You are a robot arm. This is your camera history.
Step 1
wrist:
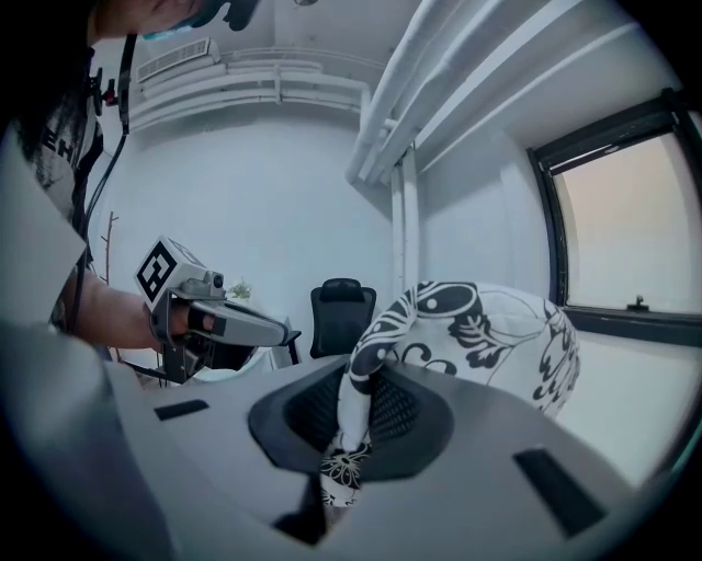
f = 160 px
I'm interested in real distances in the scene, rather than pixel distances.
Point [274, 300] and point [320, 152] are 5 ft apart.
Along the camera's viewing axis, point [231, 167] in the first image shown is 4 ft out.
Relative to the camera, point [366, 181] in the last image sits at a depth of 5 ft.
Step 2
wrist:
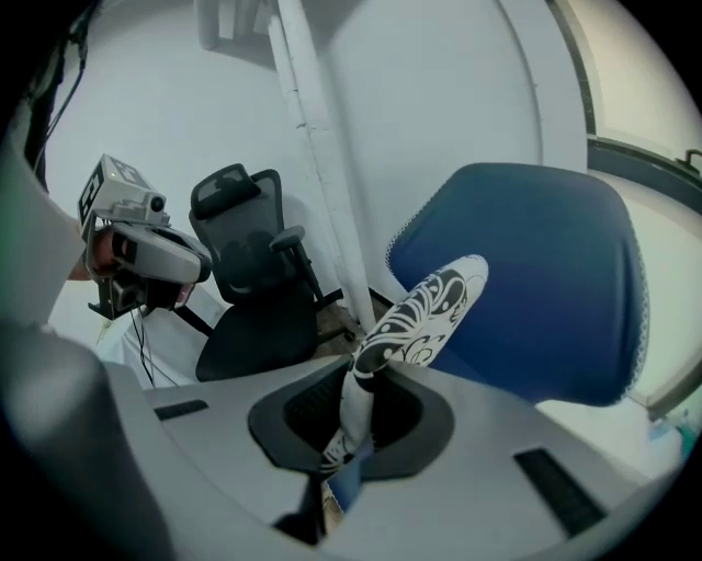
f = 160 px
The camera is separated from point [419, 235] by 1 ft.
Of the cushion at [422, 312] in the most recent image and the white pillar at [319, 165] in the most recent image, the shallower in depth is the cushion.
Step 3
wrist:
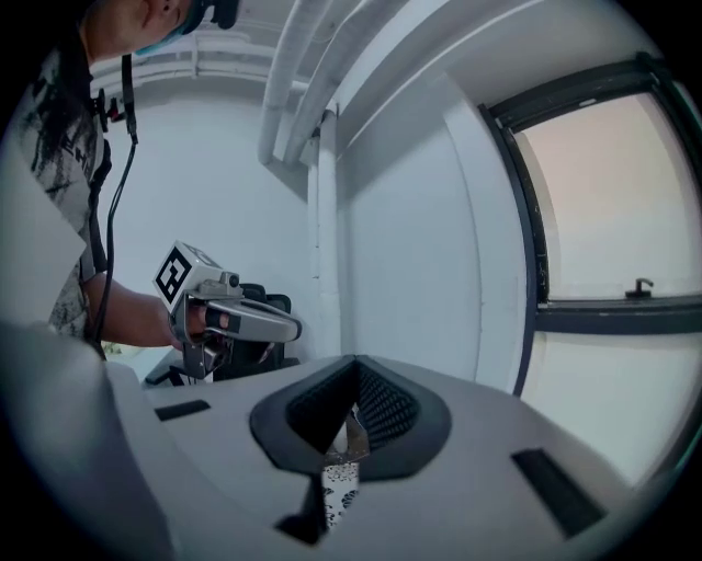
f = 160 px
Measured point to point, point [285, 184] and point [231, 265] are 2 ft apart.
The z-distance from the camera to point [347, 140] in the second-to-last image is 2 ft.
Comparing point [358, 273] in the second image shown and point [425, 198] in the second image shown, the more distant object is point [358, 273] in the second image shown.
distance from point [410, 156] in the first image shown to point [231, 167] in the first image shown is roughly 5 ft
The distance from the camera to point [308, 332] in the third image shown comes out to 4 ft.
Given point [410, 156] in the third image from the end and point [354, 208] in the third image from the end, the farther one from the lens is point [354, 208] in the third image from the end.
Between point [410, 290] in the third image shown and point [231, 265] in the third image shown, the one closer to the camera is point [410, 290] in the third image shown.
